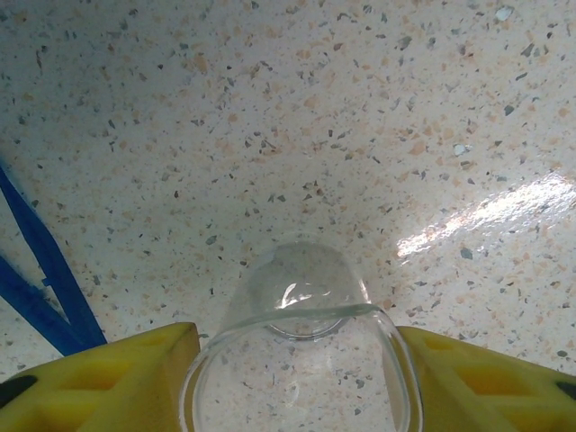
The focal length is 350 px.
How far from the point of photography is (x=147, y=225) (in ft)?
0.408

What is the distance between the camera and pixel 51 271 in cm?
13.0

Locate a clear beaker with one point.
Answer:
[301,288]

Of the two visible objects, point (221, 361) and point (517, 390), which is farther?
point (221, 361)

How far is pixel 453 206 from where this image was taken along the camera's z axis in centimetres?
11.7

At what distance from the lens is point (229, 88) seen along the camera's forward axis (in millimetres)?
113

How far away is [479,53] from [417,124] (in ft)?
0.090

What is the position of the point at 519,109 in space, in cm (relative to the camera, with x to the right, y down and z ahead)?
(7.3, -3.3, 10.9)

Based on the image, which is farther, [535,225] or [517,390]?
[535,225]

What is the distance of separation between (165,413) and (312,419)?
86mm

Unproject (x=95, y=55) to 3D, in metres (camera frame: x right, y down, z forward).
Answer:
(-0.063, -0.052, 0.113)

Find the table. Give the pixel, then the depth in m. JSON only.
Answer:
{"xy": [270, 108], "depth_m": 0.114}

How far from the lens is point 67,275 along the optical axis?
0.130 metres

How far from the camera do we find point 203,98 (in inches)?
4.49

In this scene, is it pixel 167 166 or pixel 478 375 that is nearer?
pixel 478 375

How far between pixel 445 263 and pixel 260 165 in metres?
0.072

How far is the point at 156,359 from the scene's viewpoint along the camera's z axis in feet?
0.228

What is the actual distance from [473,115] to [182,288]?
0.116 m

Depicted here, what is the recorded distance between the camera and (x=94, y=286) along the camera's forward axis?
13.1 cm
